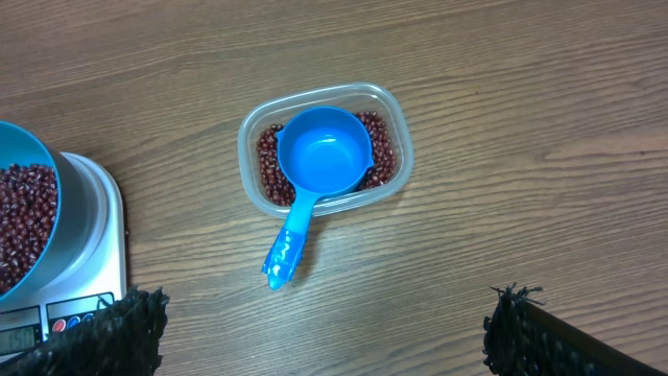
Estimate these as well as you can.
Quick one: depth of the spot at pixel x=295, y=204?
Estimated at 0.296 meters.
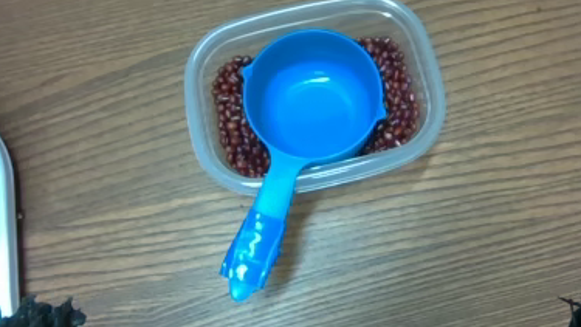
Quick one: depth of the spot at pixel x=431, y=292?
Estimated at 0.352 meters.
